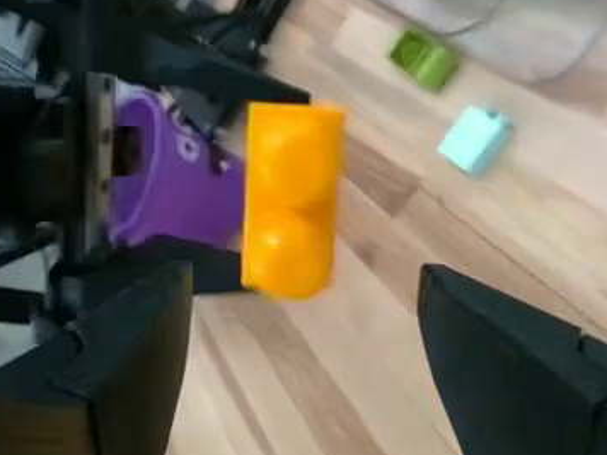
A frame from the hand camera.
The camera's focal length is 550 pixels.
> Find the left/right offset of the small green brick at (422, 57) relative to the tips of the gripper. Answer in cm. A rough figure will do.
Approximately 12 cm right.
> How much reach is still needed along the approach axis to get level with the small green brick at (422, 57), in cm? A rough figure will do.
It's 34 cm.
